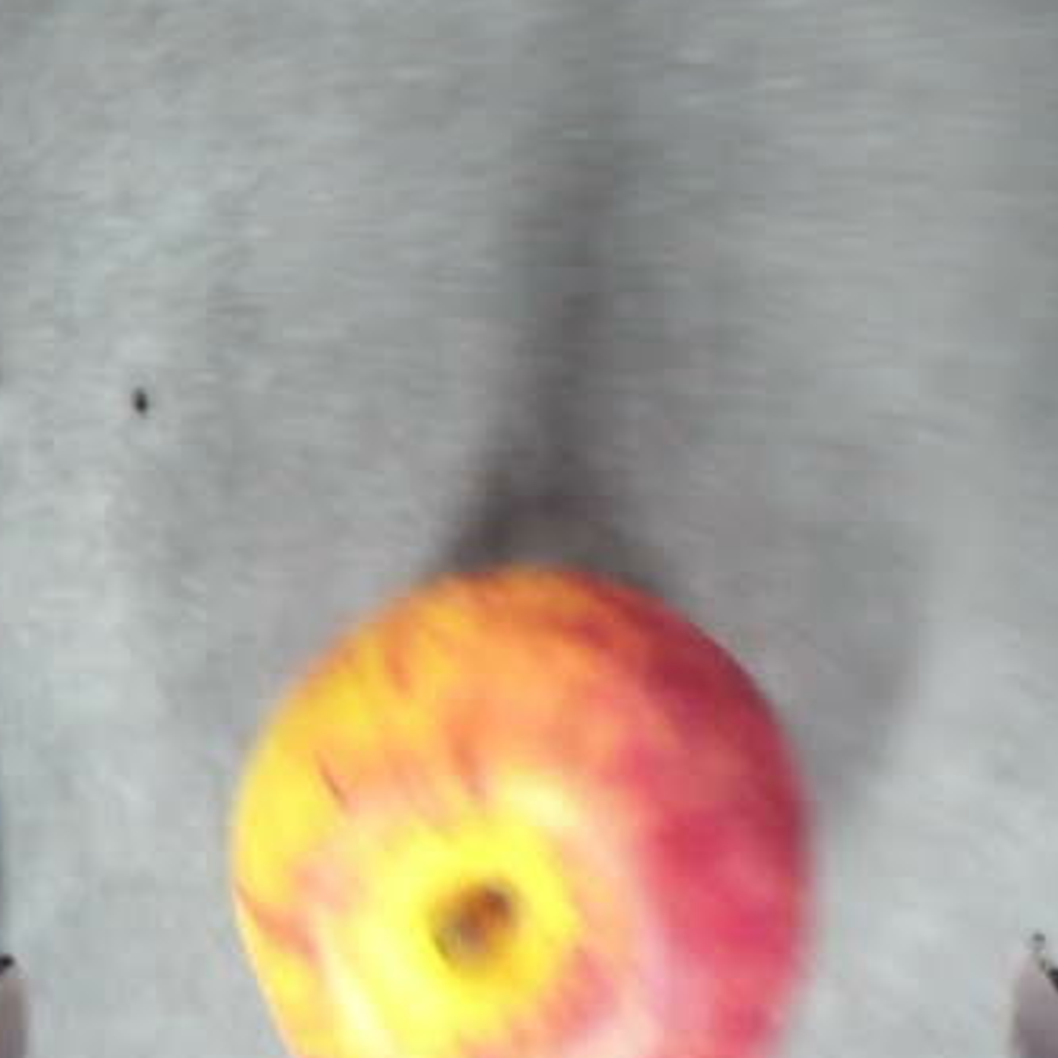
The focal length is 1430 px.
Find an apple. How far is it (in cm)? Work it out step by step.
Location: (522, 834)
Endpoints: (236, 876), (808, 876)
Apparent size = 808 − 236 = 572 px
Real size ≈ 6.8 cm
Distance = focal length × real size / apparent size = 1430 × 6.8 / 572 = 17.0 cm
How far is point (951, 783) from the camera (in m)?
0.218
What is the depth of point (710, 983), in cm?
15.9
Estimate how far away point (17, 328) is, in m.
0.227
